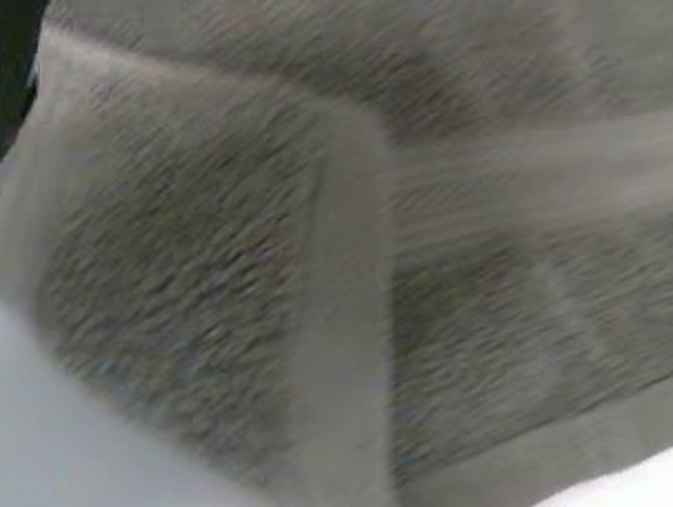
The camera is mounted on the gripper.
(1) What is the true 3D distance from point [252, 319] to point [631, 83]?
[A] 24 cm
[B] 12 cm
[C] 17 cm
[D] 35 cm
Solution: C
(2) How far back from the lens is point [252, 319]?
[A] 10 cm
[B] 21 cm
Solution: B
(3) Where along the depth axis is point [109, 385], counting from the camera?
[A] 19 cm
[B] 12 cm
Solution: A
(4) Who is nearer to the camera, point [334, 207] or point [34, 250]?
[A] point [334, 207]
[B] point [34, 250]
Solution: B
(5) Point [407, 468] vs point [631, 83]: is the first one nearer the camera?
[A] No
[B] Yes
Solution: B
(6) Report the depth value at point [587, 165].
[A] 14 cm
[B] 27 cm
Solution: B
